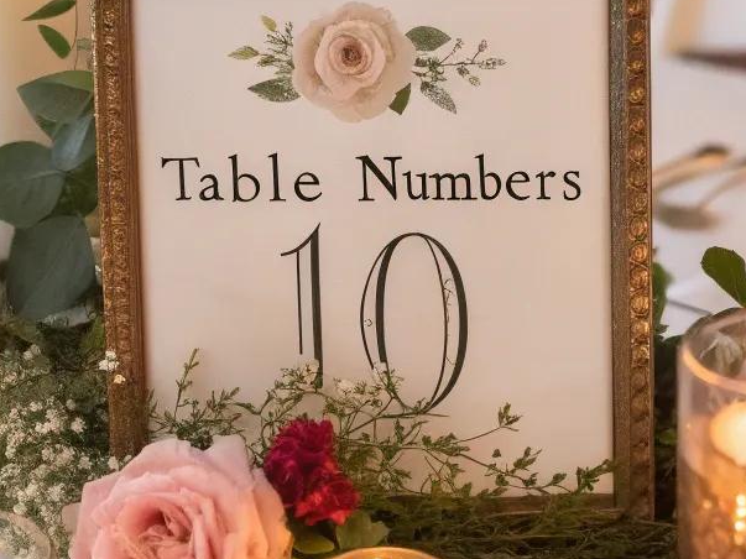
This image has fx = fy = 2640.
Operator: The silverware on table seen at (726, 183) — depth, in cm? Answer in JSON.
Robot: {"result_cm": 137.7}
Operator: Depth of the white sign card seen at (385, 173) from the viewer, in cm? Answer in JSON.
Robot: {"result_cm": 97.5}
